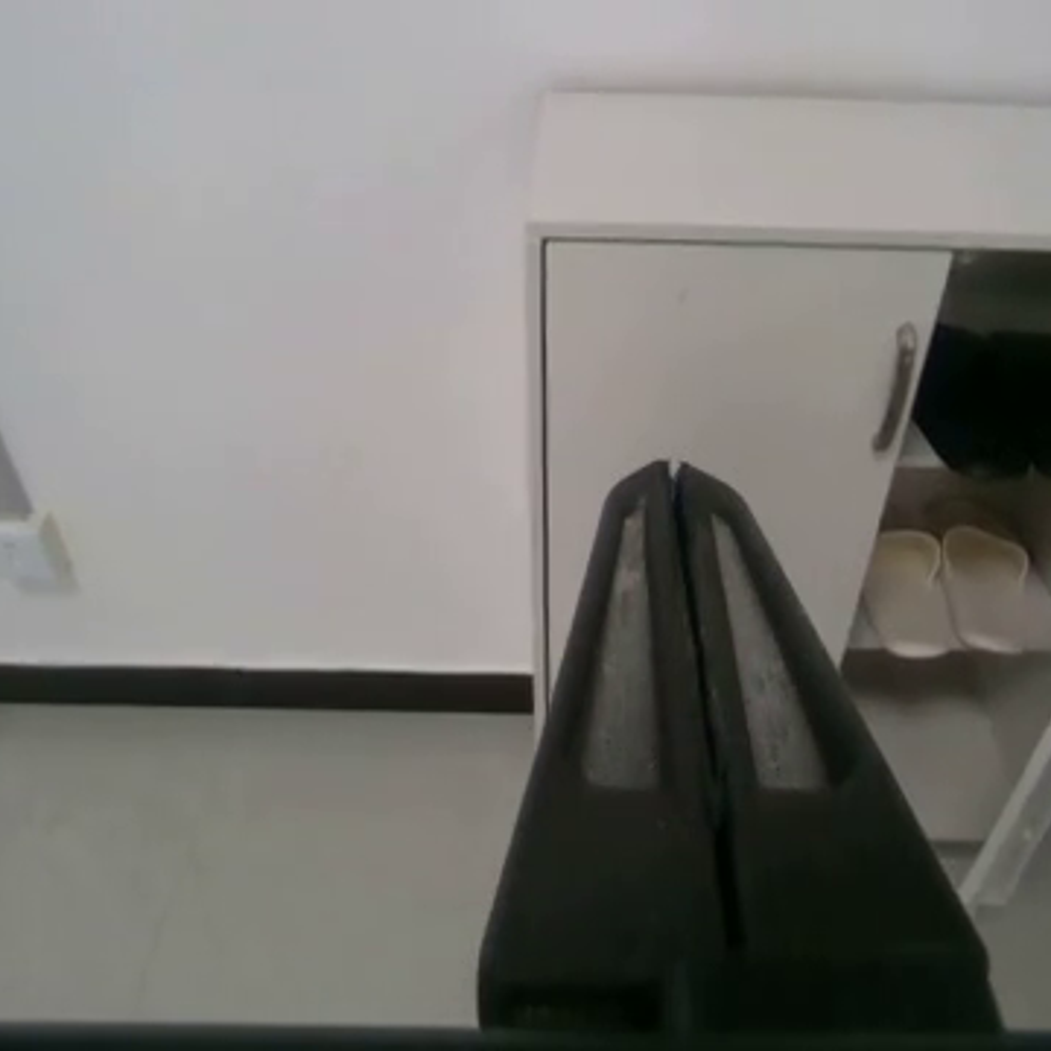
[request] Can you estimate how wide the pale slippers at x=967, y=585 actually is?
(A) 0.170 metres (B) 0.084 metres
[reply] B
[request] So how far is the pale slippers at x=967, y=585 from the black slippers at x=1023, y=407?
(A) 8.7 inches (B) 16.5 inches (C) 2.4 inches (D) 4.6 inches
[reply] A
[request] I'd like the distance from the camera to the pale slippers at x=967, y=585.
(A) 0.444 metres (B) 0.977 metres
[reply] B
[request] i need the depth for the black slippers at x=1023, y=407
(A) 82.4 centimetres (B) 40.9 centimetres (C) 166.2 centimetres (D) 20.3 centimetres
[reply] A
